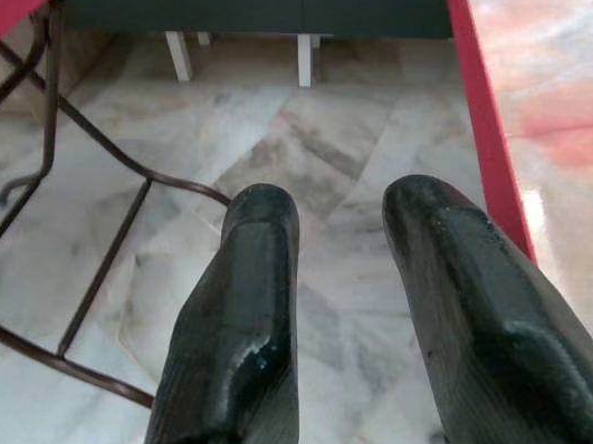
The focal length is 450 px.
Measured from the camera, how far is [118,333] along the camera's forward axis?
0.849 meters

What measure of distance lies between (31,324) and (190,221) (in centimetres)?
37.4

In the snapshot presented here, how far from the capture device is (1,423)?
0.759 meters

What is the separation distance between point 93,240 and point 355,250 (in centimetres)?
58.6

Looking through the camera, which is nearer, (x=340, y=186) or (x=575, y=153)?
(x=575, y=153)

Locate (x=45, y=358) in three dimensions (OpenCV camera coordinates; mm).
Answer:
(-352, 192, 627)

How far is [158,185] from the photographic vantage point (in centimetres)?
111.5

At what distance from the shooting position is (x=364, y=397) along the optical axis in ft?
2.454

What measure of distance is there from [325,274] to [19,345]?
1.755 ft

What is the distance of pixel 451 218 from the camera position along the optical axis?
0.267ft

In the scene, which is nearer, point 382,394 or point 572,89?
point 572,89

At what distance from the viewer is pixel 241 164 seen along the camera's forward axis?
3.746ft

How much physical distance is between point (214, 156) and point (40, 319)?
54.7cm

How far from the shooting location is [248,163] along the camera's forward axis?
1.143 m

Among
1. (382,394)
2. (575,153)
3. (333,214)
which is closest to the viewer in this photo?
(575,153)

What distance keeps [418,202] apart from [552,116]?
0.118 metres

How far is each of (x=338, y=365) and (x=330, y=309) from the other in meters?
0.112

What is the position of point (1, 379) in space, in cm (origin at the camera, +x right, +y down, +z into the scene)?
(-53.2, 28.5, 80.8)

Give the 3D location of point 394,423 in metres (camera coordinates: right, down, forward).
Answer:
(0.157, 0.323, 0.716)

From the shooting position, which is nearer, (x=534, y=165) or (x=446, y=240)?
(x=446, y=240)

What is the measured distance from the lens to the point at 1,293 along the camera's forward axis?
91.4 cm

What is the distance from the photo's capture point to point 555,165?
14.5 cm

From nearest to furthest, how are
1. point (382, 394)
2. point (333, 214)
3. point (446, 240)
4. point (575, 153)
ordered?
point (446, 240), point (575, 153), point (382, 394), point (333, 214)
